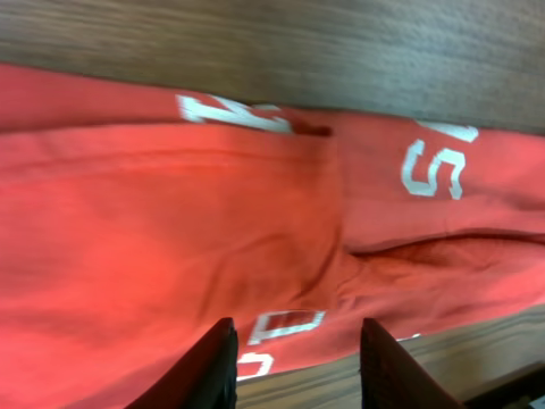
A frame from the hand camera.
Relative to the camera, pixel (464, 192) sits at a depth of 217 millimetres.
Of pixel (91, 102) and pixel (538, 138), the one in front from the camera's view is pixel (91, 102).
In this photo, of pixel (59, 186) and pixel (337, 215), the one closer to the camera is pixel (59, 186).
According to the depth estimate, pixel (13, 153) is 128 millimetres from the camera.
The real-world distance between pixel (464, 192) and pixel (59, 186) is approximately 209 millimetres.
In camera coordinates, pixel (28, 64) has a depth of 125 millimetres.
